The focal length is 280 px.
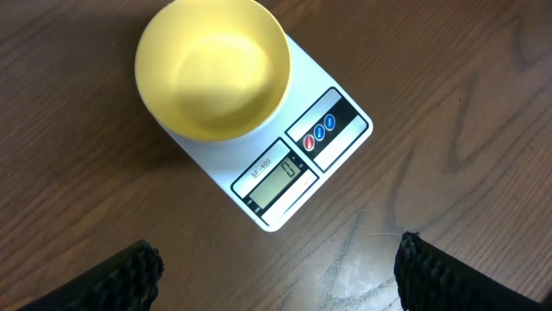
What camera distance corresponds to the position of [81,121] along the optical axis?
28.7 cm

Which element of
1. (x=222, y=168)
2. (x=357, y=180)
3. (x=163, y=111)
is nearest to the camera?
(x=163, y=111)

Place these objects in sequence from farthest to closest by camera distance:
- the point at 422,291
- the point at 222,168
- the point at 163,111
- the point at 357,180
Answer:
the point at 357,180 > the point at 222,168 > the point at 163,111 > the point at 422,291

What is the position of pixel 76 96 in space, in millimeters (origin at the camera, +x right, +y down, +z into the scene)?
(-211, -63, 290)

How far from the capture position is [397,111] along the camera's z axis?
30.0 cm

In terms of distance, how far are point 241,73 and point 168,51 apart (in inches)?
2.59

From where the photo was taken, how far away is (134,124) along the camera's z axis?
0.948ft

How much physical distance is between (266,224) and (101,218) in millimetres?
165

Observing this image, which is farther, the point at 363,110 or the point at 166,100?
the point at 363,110

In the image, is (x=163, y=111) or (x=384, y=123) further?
(x=384, y=123)

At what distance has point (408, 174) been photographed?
0.963ft

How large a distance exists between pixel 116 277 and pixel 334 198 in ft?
0.777

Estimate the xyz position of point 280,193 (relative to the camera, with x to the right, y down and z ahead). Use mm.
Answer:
(2, 35, 270)

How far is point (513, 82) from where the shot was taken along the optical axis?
1.014 feet

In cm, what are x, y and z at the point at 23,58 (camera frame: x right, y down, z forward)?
(-26.9, -10.4, 29.3)

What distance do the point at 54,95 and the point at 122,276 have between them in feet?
0.997

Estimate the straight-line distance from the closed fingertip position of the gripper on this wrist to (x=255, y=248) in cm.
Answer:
19.3

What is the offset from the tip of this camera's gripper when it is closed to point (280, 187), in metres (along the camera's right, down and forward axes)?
(0.003, -0.003, 0.175)

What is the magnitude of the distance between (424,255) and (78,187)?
1.031 ft

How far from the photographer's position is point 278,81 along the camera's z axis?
0.802ft

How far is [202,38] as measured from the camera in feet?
0.844

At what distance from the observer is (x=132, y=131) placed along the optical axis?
0.288 meters

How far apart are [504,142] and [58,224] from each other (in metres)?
0.471

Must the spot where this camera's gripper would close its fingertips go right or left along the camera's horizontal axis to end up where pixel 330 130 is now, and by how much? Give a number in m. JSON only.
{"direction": "right", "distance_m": 0.053}

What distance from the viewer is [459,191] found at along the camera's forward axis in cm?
29.4

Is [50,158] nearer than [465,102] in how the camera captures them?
Yes

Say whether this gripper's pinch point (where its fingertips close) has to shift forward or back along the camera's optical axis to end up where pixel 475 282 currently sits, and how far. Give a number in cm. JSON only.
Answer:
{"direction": "back", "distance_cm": 3.0}
